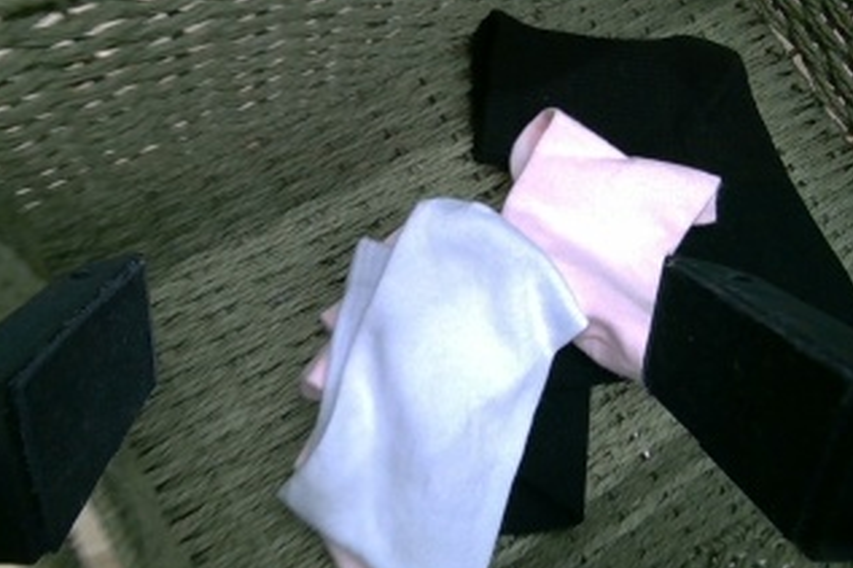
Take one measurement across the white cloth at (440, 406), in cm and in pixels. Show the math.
Real span ≈ 7.8 cm
Opposite edges: (330, 364), (523, 438)
Span in pixels = √((523 - 330)² + (438 - 364)²) = 207 px
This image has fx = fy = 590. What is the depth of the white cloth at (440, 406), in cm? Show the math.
Depth = focal length · real span / span in pixels = 590 · 7.8 / 207 = 22.2 cm
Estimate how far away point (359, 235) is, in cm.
25.5
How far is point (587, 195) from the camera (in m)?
0.252
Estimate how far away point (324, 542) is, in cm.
22.4
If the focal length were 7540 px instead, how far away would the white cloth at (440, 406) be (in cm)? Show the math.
Depth = focal length · real span / span in pixels = 7540 · 7.8 / 207 = 284.1 cm
